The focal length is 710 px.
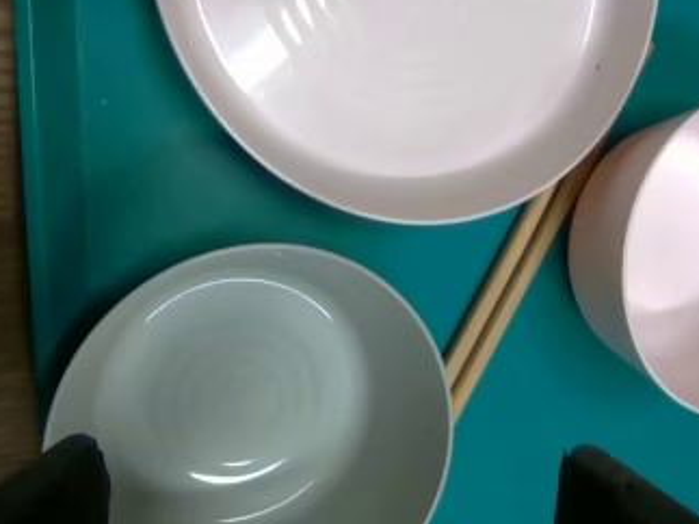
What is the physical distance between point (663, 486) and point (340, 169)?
207mm

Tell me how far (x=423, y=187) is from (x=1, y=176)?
0.139 metres

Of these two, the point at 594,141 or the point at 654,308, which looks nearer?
the point at 594,141

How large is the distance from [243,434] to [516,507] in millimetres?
121

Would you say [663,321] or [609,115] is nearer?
[609,115]

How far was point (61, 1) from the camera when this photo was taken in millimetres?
208

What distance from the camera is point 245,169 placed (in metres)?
0.237

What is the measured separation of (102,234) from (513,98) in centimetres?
15.5

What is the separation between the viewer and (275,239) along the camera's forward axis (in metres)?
0.244

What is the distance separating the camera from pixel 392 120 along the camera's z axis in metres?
0.247

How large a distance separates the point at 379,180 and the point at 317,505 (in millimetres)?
115

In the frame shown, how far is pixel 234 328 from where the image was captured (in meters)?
0.239

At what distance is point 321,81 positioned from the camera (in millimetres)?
237

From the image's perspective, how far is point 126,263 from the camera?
228 millimetres

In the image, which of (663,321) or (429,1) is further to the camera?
(663,321)

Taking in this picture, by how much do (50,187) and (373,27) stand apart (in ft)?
0.392

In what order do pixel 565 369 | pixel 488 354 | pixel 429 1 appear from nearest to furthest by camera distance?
pixel 429 1 → pixel 488 354 → pixel 565 369

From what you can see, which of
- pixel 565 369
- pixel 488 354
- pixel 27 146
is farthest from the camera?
pixel 565 369

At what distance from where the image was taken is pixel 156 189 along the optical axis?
22.8 cm

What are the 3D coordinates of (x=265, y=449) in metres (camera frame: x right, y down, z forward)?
(-0.030, 0.065, 0.250)

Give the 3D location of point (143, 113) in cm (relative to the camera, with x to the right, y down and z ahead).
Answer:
(-6.6, -4.8, 22.4)

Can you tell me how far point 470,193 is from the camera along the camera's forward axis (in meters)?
0.252

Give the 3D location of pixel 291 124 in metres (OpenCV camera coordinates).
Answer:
(-0.020, -0.046, 0.234)
